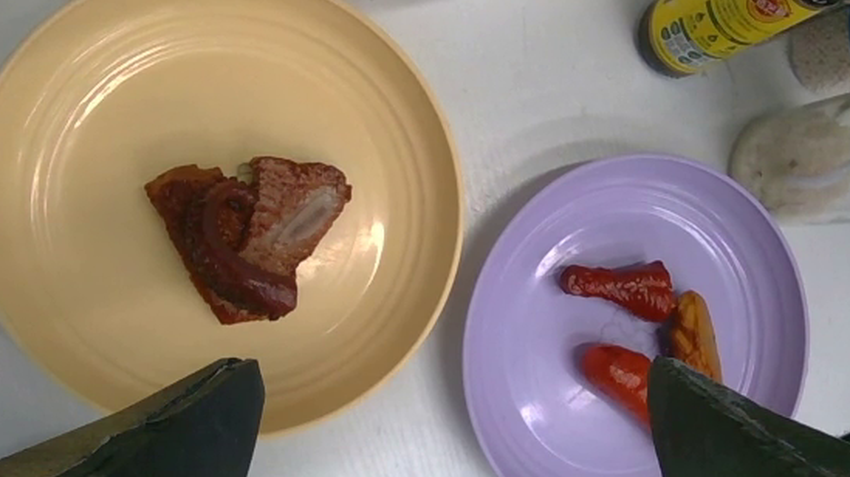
Input: Going by the picture, should the yellow plate near (209, 67) be shifted right or left to make it more off-centre?
Output: left
Input: Suppose the photo fades out column by column, beginning on the left. Is the yellow plate near (209, 67) gone before the middle of the picture?
Output: yes
